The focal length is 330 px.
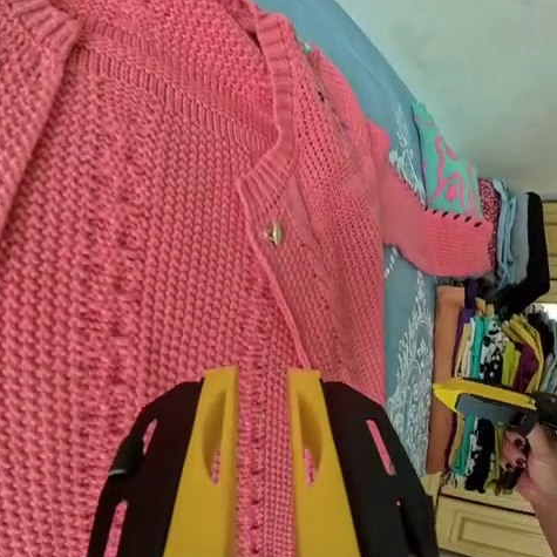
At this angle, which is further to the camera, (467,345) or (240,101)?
(467,345)

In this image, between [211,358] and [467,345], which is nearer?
[211,358]

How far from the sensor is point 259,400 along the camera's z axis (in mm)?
283

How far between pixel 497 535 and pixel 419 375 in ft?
5.633

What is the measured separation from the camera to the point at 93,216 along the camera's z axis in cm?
20.1

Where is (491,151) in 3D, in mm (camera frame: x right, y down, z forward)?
(798, -540, 1118)

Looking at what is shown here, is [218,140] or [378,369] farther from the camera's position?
[378,369]

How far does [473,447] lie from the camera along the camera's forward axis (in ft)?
2.162

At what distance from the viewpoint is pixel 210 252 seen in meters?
0.267

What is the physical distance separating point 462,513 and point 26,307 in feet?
7.440

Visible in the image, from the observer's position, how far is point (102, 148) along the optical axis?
0.692 ft

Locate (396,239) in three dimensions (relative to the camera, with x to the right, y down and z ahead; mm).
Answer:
(204, -75, 569)

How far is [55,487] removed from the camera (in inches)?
5.54

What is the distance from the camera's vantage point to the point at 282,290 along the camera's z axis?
325 millimetres

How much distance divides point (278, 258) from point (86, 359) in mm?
200

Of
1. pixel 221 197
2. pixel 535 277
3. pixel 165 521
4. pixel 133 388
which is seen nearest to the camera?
pixel 165 521

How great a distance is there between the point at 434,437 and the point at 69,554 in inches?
32.23

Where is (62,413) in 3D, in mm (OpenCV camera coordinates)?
(-129, 71, 158)

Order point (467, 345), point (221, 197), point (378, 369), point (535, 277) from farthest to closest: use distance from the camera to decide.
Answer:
point (535, 277), point (467, 345), point (378, 369), point (221, 197)

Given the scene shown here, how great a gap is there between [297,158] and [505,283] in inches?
41.63

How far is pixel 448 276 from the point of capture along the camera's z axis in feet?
2.437

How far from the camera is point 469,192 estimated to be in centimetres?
76.6

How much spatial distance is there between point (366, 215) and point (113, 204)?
0.331 m
